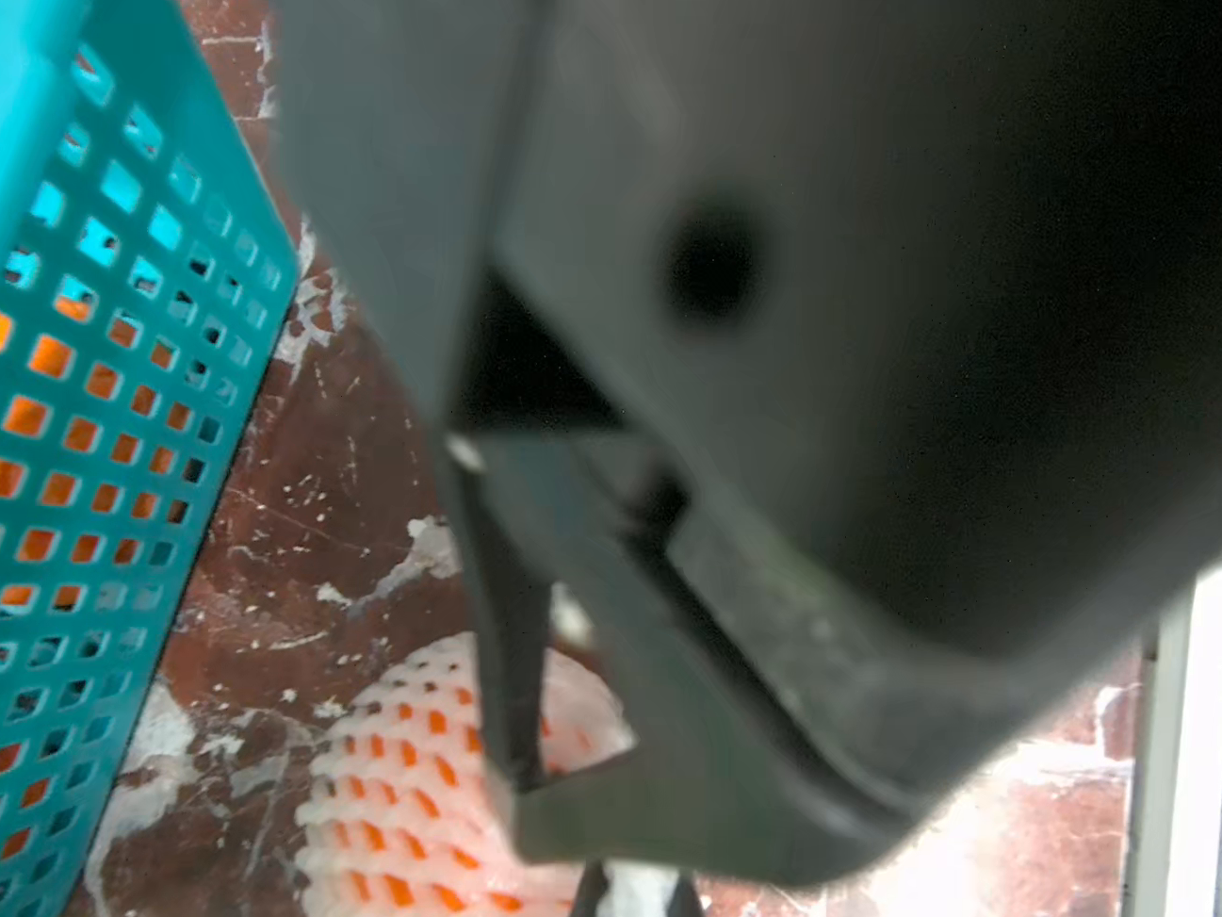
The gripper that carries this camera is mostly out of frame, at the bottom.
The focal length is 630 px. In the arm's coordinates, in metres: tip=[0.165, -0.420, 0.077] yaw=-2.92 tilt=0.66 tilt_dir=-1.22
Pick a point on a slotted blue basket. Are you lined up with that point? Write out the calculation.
Slotted blue basket: at (20, 483)
Spot straight below the gripper: (669, 791)
Error right in the picture ~ -0.112 m
Error up in the picture ~ 0.060 m
Picture right, in the arm's axes = (cos(yaw), sin(yaw)) = (cos(-2.92), sin(-2.92)) = (-0.976, -0.220)
Picture up, in the arm's axes = (-sin(yaw), cos(yaw)) = (0.220, -0.976)
Move = error right * picture right + error up * picture up = -0.112 * (-0.976, -0.220) + 0.060 * (0.220, -0.976) = (0.123, -0.034) m
Goal = tip + move = (0.165, -0.420) + (0.123, -0.034) = (0.288, -0.454) m
Distance to move = sqrt(0.123**2 + (-0.034)**2) = 0.128 m
Lined up (within 0.02 m)? 0.128 >= 0.02, so no
